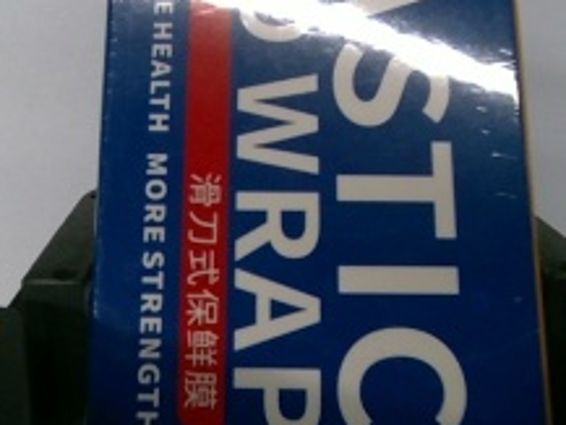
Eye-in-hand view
**Check which of pixel column 230, row 102 and pixel column 16, row 136 is farther from the camera.**
pixel column 16, row 136

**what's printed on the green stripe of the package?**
the stripe is red, with Chinese characters on it

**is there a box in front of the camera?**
Yes, there's a box right in front of the camera.

**Next: pixel column 79, row 45 or pixel column 462, row 35, which is closer to the camera?**
pixel column 462, row 35

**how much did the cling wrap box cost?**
can't tell from the photo

**Please report the distance between the lens and pixel column 14, row 50. Report lengths in millimetres. Just the number.**
248

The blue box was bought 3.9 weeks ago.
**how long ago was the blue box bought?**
The blue box was bought 3.9 weeks ago.

